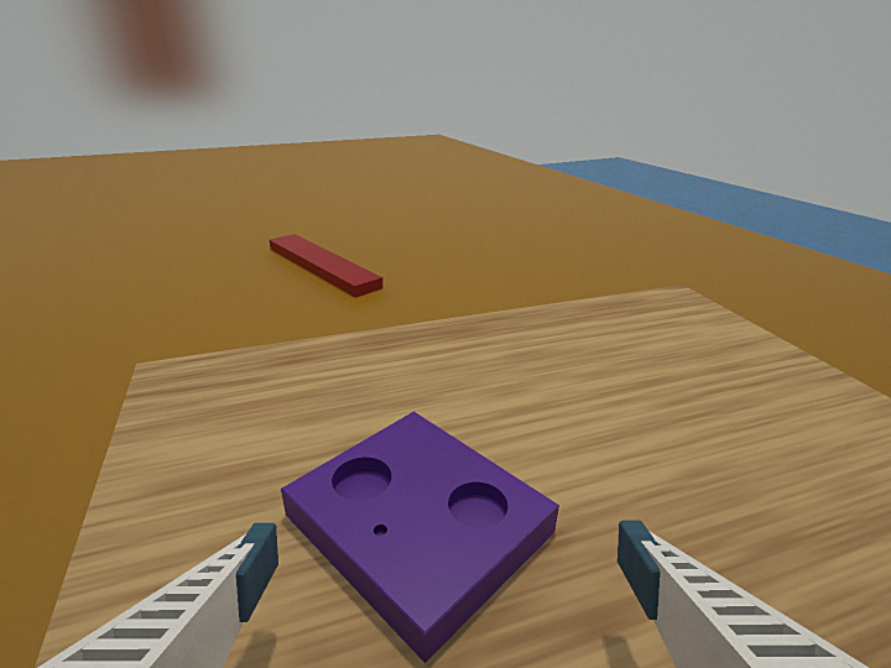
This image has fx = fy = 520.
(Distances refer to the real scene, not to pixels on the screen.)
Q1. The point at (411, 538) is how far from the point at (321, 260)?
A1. 0.290 m

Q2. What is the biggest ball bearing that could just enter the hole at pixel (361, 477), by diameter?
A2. 0.023 m

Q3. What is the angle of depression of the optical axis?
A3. 29°

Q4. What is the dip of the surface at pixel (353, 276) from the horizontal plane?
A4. 1°

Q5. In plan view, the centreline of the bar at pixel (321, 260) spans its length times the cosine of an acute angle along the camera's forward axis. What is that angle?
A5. 43°

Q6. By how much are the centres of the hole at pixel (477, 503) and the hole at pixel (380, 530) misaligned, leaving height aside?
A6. 0.036 m

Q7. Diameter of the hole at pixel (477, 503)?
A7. 0.022 m

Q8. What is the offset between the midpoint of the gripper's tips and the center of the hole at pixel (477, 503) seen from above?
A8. 0.034 m

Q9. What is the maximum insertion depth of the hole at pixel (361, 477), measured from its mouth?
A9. 0.008 m

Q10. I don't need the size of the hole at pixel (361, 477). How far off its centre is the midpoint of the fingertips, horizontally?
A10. 0.055 m

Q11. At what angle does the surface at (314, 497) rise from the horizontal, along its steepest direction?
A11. 0°

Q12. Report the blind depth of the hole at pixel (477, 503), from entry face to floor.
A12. 0.007 m

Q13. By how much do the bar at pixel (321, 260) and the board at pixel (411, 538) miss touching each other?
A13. 0.163 m

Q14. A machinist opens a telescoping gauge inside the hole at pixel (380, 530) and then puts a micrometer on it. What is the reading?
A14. 0.005 m

